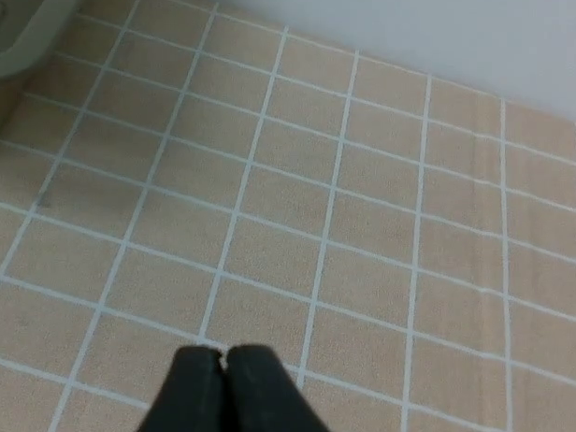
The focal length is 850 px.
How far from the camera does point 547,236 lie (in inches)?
19.19

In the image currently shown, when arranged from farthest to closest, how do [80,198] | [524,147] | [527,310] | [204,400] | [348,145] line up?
[524,147] > [348,145] > [527,310] > [80,198] > [204,400]

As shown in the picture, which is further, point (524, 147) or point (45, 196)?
point (524, 147)

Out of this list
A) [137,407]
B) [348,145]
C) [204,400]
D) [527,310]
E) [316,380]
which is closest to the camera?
[204,400]

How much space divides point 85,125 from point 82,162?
26 mm

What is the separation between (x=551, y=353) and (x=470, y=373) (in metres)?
0.048

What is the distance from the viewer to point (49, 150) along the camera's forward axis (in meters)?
0.427

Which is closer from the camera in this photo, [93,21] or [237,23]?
[93,21]

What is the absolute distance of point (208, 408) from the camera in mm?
96

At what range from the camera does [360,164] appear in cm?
48.4

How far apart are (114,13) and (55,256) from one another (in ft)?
0.619

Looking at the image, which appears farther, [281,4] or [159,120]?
[281,4]

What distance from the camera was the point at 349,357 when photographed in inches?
15.72

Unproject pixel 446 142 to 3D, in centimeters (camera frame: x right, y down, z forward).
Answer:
(9.3, -4.4, 51.6)

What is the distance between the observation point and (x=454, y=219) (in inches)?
18.77

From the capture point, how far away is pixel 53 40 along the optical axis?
1.151 ft

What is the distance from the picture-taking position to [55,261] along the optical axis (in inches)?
15.20

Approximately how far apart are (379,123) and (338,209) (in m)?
0.079

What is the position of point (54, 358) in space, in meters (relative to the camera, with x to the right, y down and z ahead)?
(-0.099, 0.061, 0.356)

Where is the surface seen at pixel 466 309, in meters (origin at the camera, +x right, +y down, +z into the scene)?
(0.088, 0.047, 0.437)

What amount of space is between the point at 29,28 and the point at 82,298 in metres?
0.122

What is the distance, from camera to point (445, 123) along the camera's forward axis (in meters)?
0.527

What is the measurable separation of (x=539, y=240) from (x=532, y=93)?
11.9cm
